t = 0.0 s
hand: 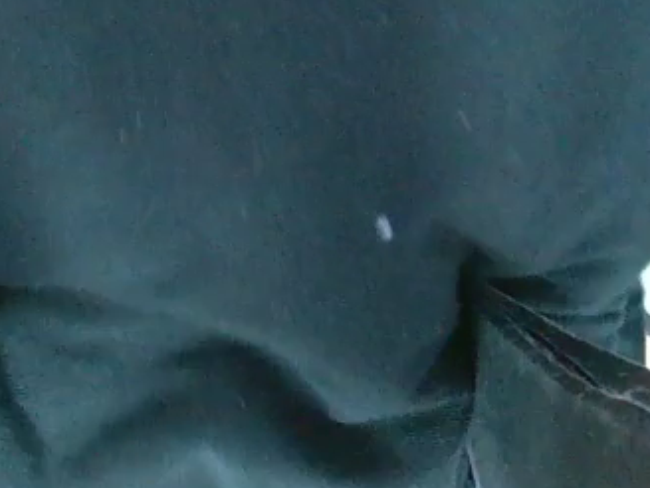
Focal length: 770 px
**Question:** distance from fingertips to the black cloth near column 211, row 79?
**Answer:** The gap between the jaw tips and the black cloth near column 211, row 79 is about 0.049 metres.

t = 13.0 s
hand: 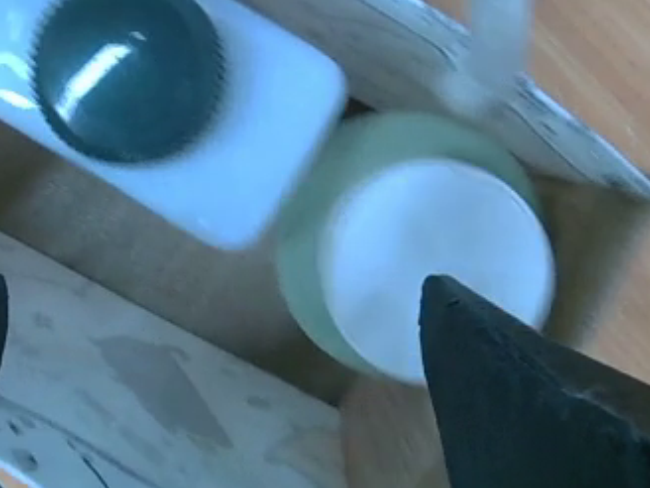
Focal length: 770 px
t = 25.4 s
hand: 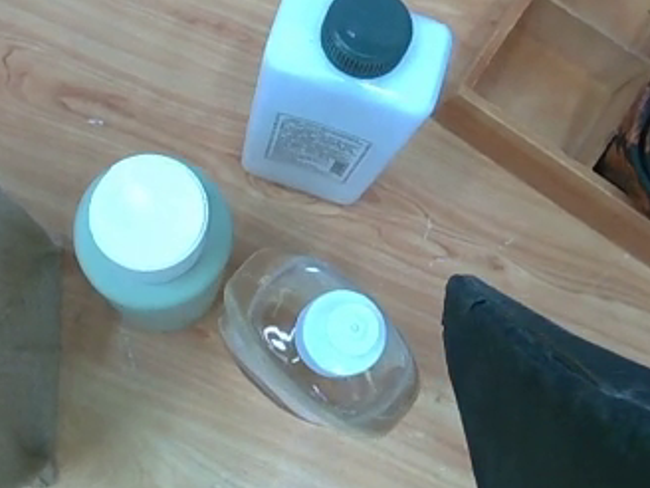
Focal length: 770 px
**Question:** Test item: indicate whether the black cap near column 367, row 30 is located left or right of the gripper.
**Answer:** The black cap near column 367, row 30 lies to the gripper's right.

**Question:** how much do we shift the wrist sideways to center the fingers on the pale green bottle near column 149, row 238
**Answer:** The off-center distance of the pale green bottle near column 149, row 238 from the gripper centerline is 0.030 metres left.

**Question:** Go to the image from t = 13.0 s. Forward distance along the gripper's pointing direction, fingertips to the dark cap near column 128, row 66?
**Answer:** The forward offset of the dark cap near column 128, row 66 from the gripper's fingertips along the gripper's pointing direction is 0.024 metres.

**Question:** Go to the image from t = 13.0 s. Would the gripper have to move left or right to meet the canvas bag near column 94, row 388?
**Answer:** Horizontally, the canvas bag near column 94, row 388 is offset from the gripper to the left.

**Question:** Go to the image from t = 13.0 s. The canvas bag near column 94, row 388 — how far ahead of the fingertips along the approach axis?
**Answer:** Along the tool axis, the canvas bag near column 94, row 388 sits beyond the tool tip by 0.024 metres.

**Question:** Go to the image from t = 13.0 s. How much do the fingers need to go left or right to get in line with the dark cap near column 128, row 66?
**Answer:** Compared with the fingertips, the dark cap near column 128, row 66 sits off to the side by 0.014 metres left.

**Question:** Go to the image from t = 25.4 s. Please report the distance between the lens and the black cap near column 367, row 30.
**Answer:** The black cap near column 367, row 30 is at a depth of 0.305 metres.

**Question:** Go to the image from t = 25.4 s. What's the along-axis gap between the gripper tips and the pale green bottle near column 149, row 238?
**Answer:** The fingertips would draw level with the pale green bottle near column 149, row 238 after a forward move of 0.098 metres.

